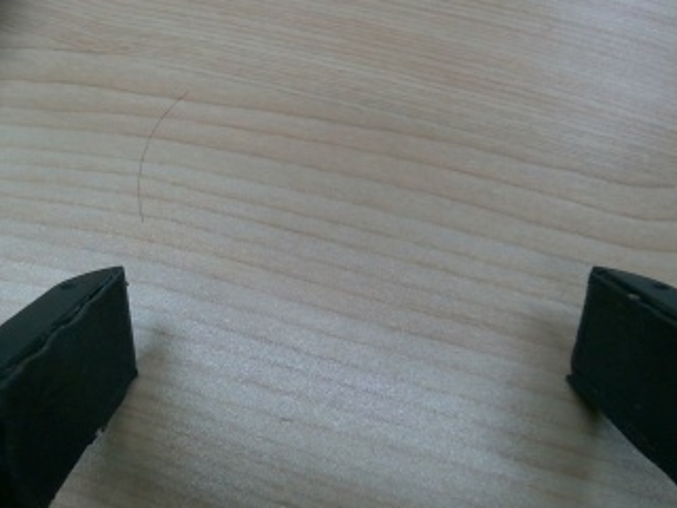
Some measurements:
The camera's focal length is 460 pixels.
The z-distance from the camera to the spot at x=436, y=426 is 9.1 centimeters.
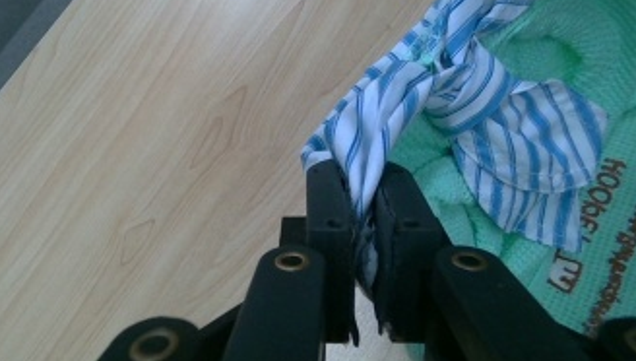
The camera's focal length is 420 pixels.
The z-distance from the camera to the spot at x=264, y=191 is 23.6 centimeters.
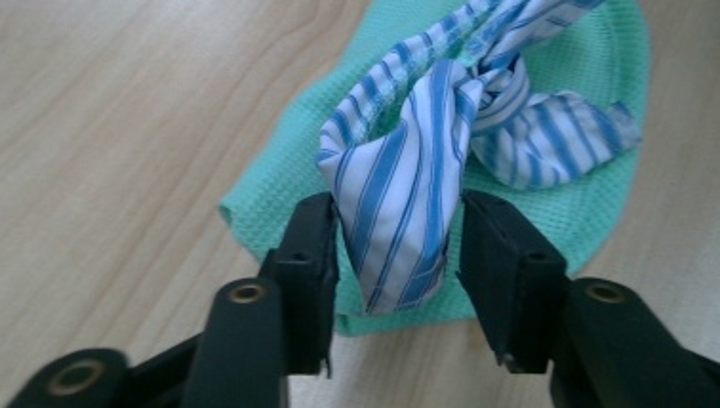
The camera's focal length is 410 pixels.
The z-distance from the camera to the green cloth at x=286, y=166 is 13.4 centimeters.
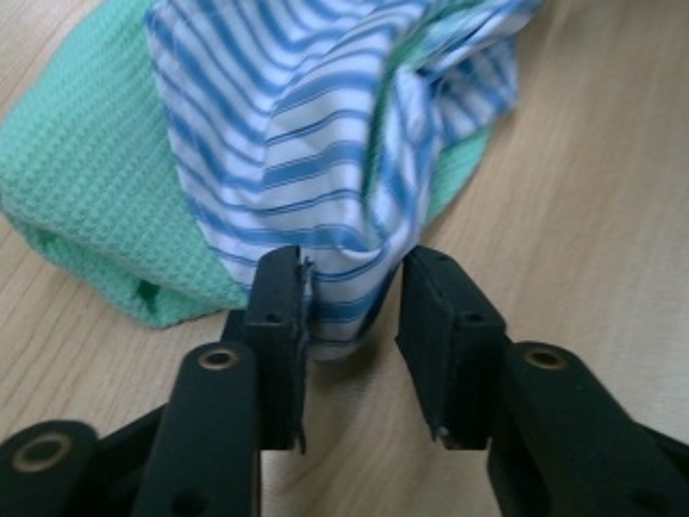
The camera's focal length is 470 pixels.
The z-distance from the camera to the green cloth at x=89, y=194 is 10.1 centimeters.
